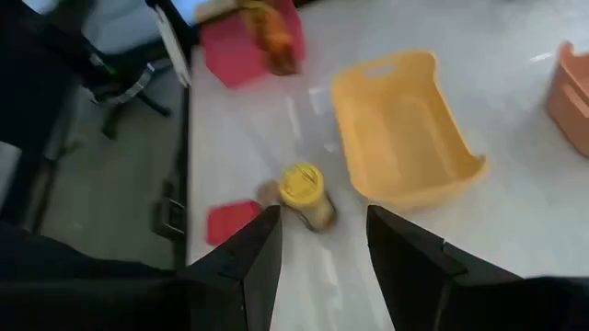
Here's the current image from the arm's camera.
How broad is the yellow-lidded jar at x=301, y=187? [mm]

Somewhere near 41 mm.

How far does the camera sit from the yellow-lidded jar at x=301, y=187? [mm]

Estimated at 315 mm.

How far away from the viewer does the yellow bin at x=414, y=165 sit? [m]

Looks like 0.40 m.

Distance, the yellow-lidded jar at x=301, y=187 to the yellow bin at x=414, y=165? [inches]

It's about 7 in.

